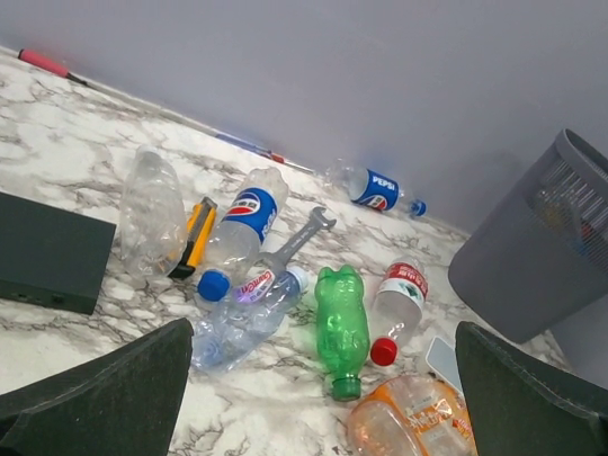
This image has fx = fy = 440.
<question>In which horizontal direction in the image should the gripper be moved to increase its clearance from the Pepsi bottle at (235, 241)?</question>
<answer>right</answer>
<question>In the picture, is the green bottle at (343, 337) further left or further right than the Pepsi bottle at (235, 241)?</question>
<answer>right</answer>
<question>Which direction in the image, down or up, should the green bottle at (343, 337) be moved toward the Pepsi bottle at (235, 241)?</question>
<answer>up</answer>
